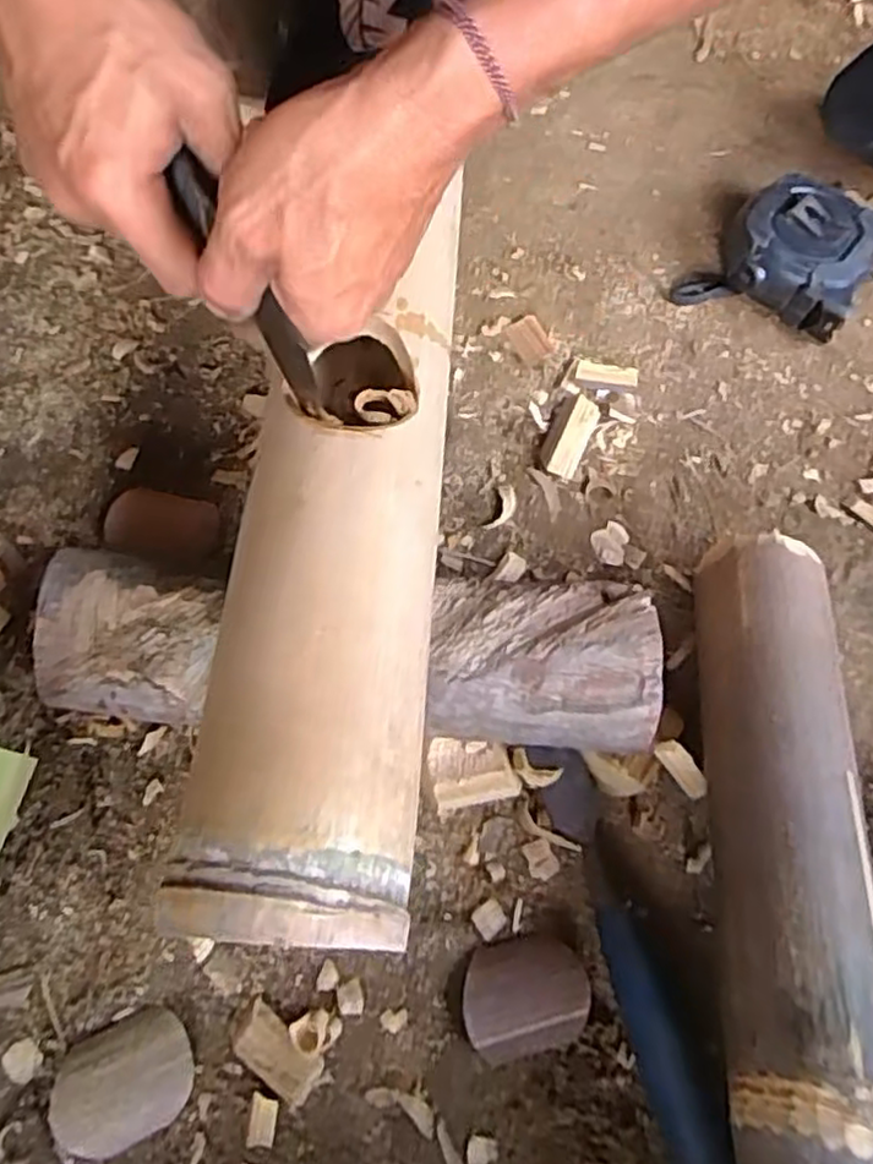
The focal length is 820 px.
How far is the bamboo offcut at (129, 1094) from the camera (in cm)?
33.4
